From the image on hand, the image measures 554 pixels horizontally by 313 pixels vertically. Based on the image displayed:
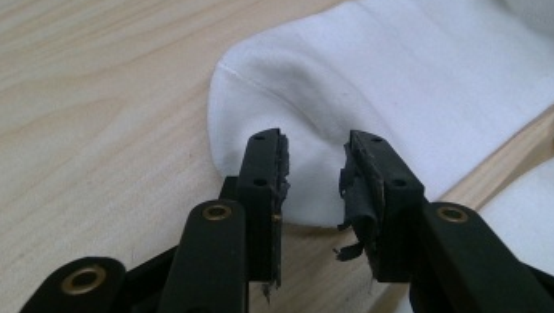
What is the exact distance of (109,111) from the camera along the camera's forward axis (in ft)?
0.402

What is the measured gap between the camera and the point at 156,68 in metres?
0.130

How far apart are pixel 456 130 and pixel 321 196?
0.201 feet

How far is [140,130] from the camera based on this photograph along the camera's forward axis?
0.393 ft

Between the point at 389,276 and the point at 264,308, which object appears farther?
the point at 264,308

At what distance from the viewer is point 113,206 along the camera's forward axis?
110 millimetres

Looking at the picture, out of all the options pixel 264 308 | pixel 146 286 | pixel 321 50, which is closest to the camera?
pixel 146 286

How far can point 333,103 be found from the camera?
10.7 cm

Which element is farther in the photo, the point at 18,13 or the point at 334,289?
the point at 18,13

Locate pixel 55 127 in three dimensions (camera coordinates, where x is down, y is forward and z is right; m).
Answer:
(-0.010, 0.119, -0.075)

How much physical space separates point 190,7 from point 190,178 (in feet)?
0.246

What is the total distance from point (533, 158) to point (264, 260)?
10.9 cm

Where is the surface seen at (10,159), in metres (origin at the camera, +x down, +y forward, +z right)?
(0.001, 0.114, -0.086)

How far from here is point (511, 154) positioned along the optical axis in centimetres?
12.2

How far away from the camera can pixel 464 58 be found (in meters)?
0.137

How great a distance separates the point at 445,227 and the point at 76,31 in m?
0.145

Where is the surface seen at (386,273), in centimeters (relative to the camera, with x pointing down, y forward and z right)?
(2.4, 7.3, 2.3)

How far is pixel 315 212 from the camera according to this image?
10.0cm

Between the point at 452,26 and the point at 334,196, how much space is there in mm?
99

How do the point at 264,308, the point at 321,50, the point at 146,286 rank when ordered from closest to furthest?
the point at 146,286 → the point at 264,308 → the point at 321,50

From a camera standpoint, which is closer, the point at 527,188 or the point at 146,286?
the point at 146,286

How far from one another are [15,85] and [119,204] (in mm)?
62

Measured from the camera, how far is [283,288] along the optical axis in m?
0.102
